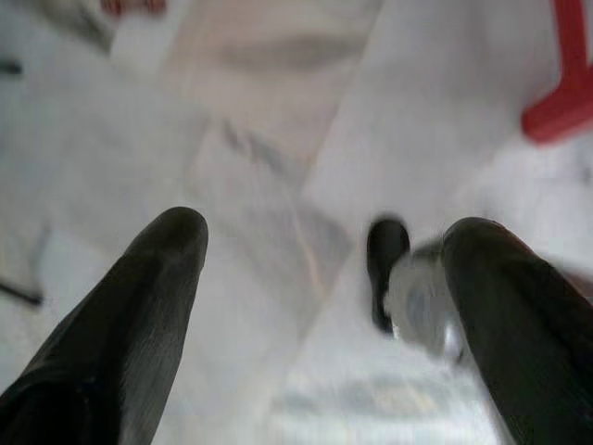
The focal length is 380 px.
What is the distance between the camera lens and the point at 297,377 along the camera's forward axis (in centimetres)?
65.2

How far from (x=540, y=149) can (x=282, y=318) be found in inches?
20.03

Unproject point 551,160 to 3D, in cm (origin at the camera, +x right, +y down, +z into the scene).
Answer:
(40.9, -9.6, 60.2)

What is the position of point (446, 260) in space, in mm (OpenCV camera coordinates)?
(40, 11, 102)

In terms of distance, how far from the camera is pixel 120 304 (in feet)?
0.201

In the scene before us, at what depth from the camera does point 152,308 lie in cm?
6.5

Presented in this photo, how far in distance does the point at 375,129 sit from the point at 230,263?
1.110 feet

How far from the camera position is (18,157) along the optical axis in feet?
2.802

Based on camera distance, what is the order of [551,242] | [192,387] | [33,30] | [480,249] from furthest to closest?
[33,30], [192,387], [551,242], [480,249]

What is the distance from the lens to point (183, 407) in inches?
26.58

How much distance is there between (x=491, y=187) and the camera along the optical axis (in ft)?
2.009

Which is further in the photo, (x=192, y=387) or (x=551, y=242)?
(x=192, y=387)

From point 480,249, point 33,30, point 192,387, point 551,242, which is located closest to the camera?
point 480,249

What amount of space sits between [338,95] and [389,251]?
0.900ft

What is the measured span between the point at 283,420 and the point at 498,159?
0.574 m

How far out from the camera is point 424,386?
630 mm

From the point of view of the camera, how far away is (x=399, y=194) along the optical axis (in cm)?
62.8

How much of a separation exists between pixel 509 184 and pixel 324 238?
1.029 feet

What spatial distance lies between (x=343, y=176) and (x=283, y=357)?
32.9 cm

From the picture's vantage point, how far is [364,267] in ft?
2.086

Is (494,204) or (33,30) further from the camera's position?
(33,30)

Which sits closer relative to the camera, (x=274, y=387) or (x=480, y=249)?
(x=480, y=249)

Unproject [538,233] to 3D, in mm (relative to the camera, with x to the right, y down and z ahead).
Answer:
(392, 20, 608)
